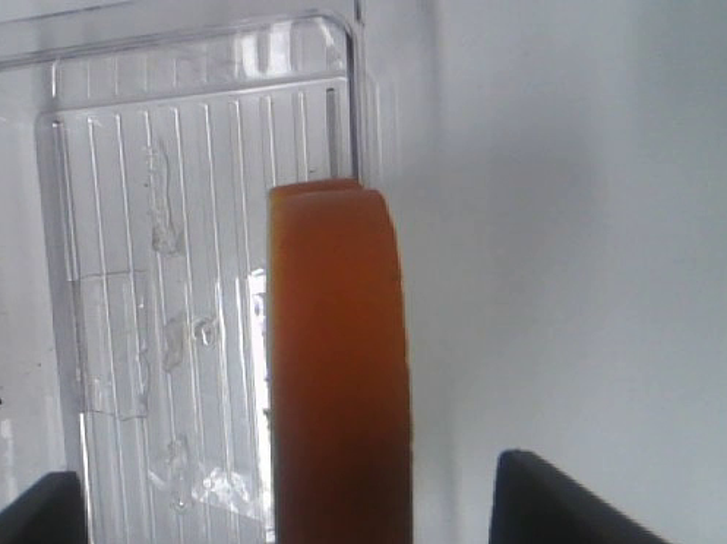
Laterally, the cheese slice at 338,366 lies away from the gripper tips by 0.8 cm right.
